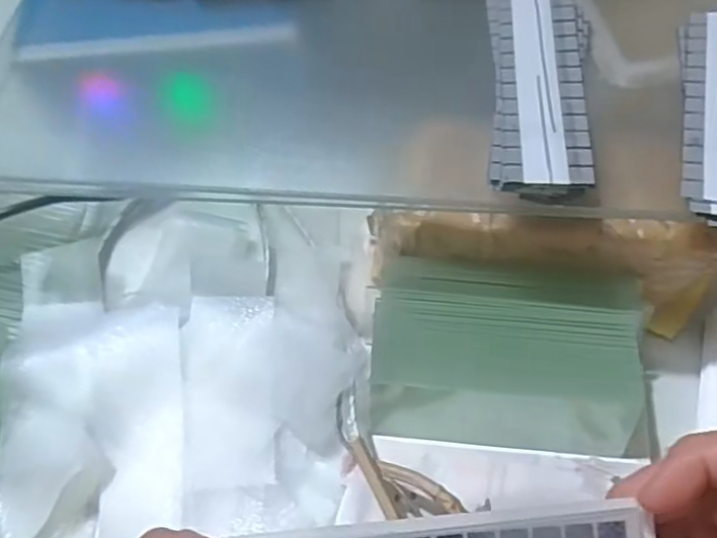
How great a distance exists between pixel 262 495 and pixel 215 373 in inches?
2.69

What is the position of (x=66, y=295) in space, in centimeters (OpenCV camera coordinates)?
(-16.7, 1.5, 37.3)

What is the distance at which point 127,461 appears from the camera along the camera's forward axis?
12.69 inches

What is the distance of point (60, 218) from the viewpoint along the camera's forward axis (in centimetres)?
39.6

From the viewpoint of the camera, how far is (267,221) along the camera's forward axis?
0.40 meters

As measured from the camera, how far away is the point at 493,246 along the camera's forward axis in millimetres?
326

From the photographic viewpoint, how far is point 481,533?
0.20m

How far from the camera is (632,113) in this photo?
1.050 feet

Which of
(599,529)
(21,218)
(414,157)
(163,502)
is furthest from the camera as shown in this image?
(21,218)

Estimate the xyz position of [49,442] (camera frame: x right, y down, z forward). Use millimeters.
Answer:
(-152, 86, 319)

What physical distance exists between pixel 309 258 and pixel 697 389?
23.5 centimetres

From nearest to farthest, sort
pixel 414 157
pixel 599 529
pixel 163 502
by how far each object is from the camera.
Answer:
pixel 599 529, pixel 163 502, pixel 414 157

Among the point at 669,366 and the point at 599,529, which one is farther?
the point at 669,366

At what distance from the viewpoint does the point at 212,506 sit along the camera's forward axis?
0.32m

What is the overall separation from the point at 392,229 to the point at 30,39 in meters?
0.23

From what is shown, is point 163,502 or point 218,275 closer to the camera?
point 163,502

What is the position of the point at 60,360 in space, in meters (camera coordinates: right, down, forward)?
(-0.153, 0.047, 0.335)

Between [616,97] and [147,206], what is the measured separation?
284mm

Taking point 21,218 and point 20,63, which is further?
point 21,218

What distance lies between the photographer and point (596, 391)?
34.6cm

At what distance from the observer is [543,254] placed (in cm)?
32.6

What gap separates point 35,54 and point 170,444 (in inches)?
8.82

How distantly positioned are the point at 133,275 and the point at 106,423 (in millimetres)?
98
